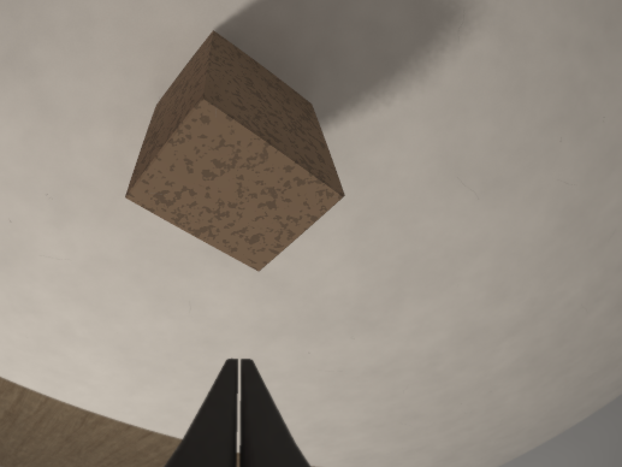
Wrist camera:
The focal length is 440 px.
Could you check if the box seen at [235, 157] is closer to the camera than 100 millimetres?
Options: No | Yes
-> No
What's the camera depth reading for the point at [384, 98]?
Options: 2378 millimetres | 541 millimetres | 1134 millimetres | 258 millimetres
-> 258 millimetres
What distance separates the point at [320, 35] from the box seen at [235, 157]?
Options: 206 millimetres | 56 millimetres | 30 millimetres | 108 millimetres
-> 108 millimetres
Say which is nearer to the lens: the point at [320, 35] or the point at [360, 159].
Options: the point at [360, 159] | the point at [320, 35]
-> the point at [320, 35]
